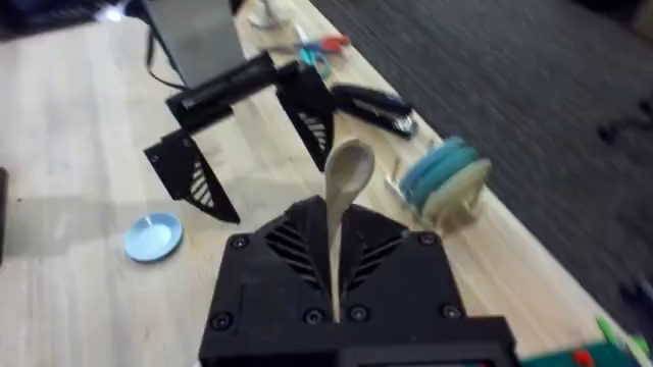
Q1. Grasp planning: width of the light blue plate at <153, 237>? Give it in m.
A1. About 0.082 m across.

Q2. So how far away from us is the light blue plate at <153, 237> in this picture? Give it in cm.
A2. The light blue plate at <153, 237> sits about 52.9 cm away.

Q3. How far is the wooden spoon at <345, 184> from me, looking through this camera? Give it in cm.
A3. About 20.2 cm from the camera.

